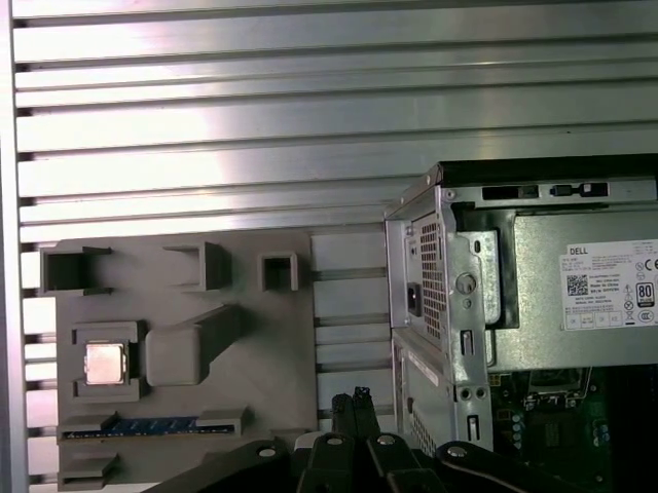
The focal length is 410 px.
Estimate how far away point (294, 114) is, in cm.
36.1
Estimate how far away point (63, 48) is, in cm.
36.0
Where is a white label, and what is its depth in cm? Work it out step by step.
Position in the image: (609, 277)
Endpoints: (608, 242), (613, 327)
Size in pixels = √((613 - 608)² + (327 - 242)²) = 85 px
True size ≈ 4.2 cm
Depth = focal length · true size / size in pixels = 410 · 4.2 / 85 = 20.3 cm
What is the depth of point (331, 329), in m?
0.354
